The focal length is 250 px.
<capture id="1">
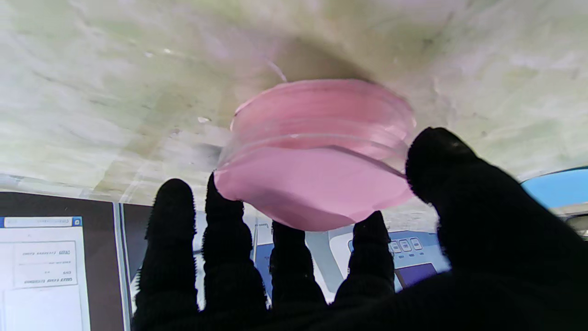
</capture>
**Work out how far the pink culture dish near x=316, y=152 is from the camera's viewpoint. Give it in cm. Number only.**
8.0

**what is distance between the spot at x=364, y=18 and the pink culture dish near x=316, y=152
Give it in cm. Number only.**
3.9

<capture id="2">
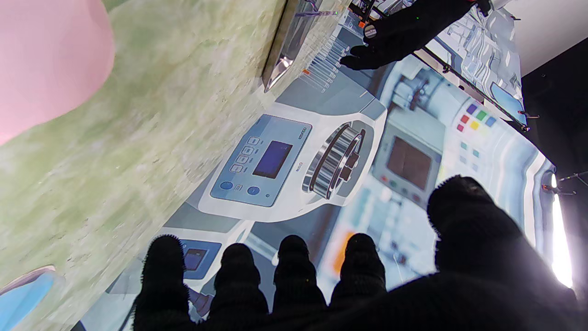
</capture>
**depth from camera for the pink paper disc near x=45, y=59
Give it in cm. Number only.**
10.4

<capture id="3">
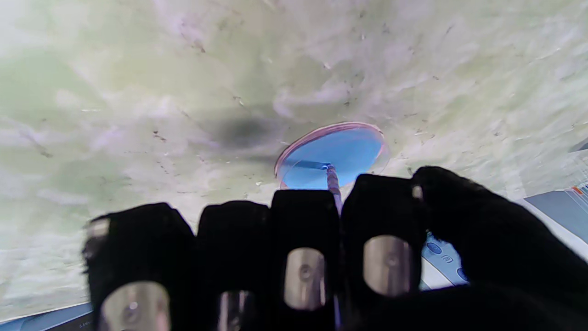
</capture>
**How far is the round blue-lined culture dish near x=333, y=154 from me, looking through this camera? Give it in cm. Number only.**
18.5

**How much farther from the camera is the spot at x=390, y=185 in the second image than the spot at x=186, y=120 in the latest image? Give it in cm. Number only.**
69.4

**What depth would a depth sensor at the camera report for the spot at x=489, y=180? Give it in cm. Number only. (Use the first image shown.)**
6.1

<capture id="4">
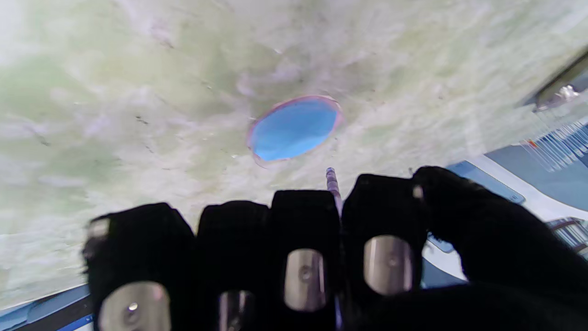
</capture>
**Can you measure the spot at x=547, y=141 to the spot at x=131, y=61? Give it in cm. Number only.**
114.4

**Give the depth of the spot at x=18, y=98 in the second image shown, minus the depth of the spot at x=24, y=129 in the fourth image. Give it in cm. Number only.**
-2.5

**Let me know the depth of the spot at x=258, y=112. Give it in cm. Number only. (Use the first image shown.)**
9.4

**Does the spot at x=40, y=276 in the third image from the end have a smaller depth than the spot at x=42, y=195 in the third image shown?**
no

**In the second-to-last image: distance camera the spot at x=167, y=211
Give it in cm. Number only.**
8.6

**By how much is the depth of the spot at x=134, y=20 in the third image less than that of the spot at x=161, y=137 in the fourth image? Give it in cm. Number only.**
8.7

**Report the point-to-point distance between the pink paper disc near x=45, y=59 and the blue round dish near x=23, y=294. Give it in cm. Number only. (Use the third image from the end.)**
22.2

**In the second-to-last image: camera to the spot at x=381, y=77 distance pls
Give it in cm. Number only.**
13.8

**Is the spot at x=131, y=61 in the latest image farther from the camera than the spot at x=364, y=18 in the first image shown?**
yes

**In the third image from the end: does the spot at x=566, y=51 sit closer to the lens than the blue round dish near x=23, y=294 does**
no

